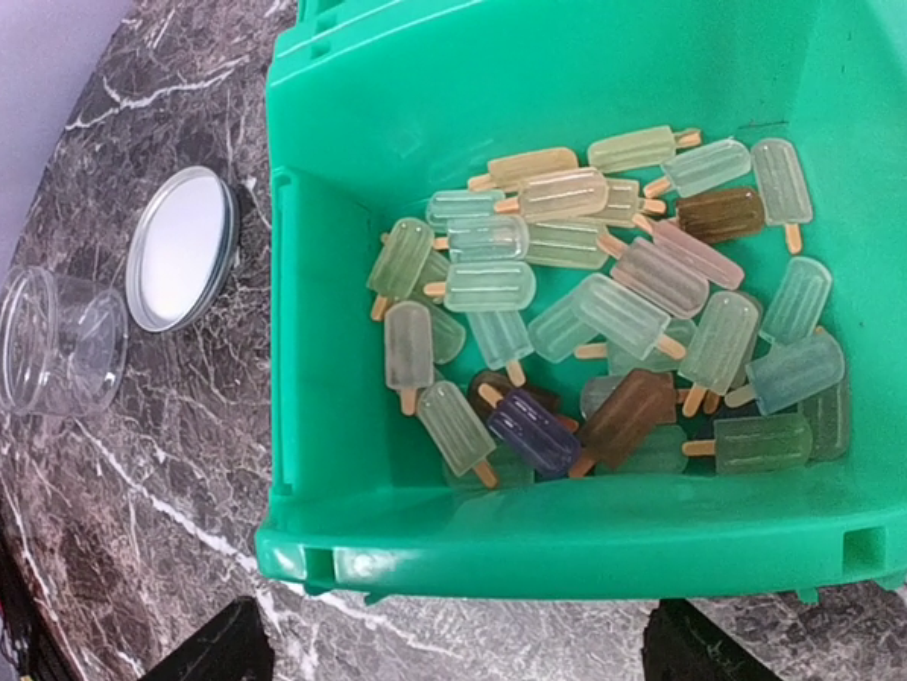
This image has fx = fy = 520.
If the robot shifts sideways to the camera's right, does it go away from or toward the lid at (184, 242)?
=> Away from
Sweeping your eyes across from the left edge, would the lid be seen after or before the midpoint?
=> Before
